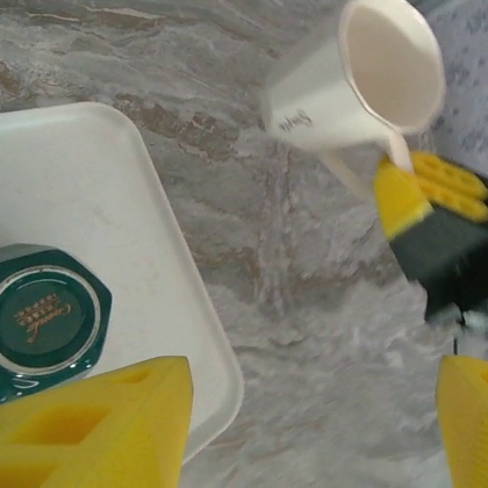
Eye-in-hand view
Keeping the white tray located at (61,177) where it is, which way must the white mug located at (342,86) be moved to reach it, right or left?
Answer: left
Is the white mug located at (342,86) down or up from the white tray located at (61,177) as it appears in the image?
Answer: up
